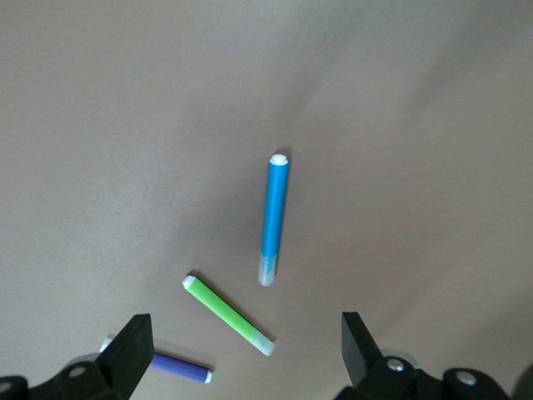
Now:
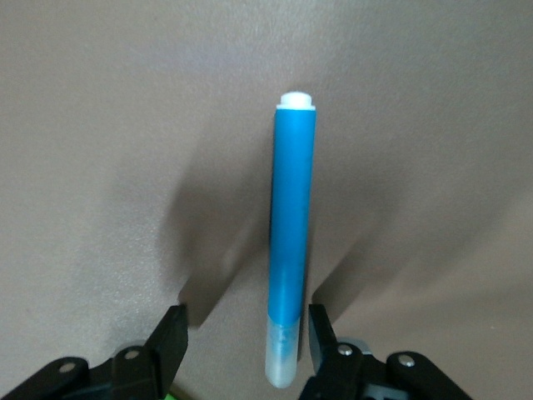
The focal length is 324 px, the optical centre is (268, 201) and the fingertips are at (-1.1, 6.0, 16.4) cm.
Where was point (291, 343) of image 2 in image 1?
[271, 265]
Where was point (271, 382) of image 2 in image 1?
[261, 283]
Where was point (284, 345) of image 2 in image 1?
[268, 266]
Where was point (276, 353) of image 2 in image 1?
[263, 270]
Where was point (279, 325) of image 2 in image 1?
[266, 257]
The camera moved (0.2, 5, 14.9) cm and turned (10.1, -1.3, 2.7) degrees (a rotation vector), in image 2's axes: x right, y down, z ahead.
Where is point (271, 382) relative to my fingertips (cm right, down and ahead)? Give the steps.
Same point in image 1: (261, 283)
Lens distortion: small, but the shift is too small to rely on once the turn is undone
Depth by eye ≈ 16.0 cm
Right of the camera ≈ 0.2 cm
Down from the camera ≈ 9.1 cm
From the fingertips = (right, down, depth) - fingertips = (0.2, 9.1, 16.0) - (-1.1, 6.0, 16.4) = (1.3, 3.1, -0.4) cm
Is that point where the fingertips would close? no
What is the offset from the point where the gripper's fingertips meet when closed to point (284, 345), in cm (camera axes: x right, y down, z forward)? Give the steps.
Same point in image 1: (268, 266)
Lens distortion: small
With the camera's turn undone = (268, 266) rotated by (-10.1, 1.3, -2.7) degrees = (280, 328)
Disparity in y = 328 - 345 = -17 px
Pixels from centre = 328 - 201 = 127 px
Depth = (focal length · move down - pixels from centre · move ahead) / disparity = (324 · 5 - 127 · 14.9) / (-17) = (1620 - 1892.3) / (-17) = -272.3 / (-17) = 16.0 cm
Right of the camera = (x - centre x) · depth / focal length = (284 - 268) · 16.0 / 324 = 0.8 cm
Down from the camera = (y - centre y) · depth / focal length = (345 - 201) · 16.0 / 324 = 7.1 cm
From the fingertips = (right, down, depth) - fingertips = (0.8, 7.1, 16.0) - (-1.1, 6.0, 16.4) = (1.9, 1.1, -0.4) cm
Is that point where the fingertips would close? maybe
